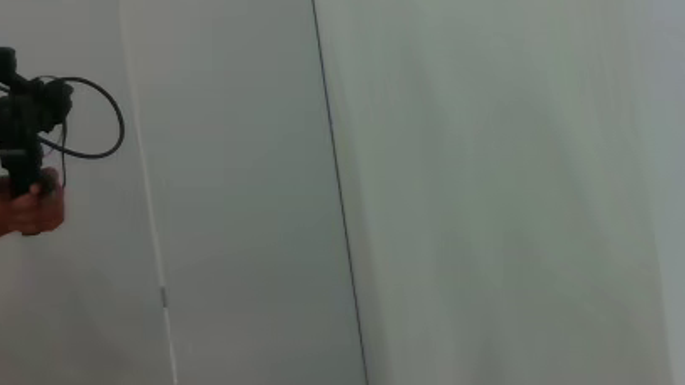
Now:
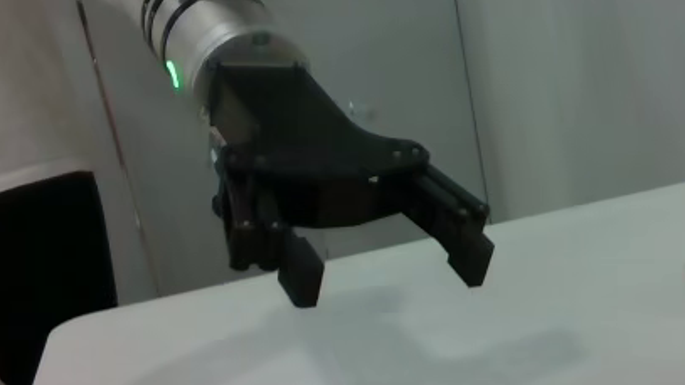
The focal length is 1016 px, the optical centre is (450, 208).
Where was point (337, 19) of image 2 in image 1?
[232, 352]
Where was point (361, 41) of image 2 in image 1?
[256, 375]
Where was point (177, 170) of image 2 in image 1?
out of view
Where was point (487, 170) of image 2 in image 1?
out of view
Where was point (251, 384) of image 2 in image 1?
out of view
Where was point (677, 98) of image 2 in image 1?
out of view
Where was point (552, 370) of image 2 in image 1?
out of view
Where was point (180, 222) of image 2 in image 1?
out of view
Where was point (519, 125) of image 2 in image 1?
out of view
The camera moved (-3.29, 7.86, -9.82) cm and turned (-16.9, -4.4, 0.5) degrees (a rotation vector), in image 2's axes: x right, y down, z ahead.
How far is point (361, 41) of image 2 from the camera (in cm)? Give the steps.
In image 1: (256, 375)
Lens distortion: small
Without the rotation = (256, 375) rotated by (16.9, 4.4, -0.5) degrees = (337, 74)
Disparity in y = 74 − 41 = 33 px
Pixels from centre = 74 − 208 = -134 px
Depth = (focal length × move down − pixels from centre × move ahead) ÷ disparity = (1016 × 7.86 − (-134) × (-9.82)) ÷ 33 = (7985.76 − 1315.88) ÷ 33 = 6669.88 ÷ 33 = 202.1 cm
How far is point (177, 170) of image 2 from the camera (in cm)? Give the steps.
In image 1: out of view, so can't triangulate
Estimated depth ≈ 208.4 cm
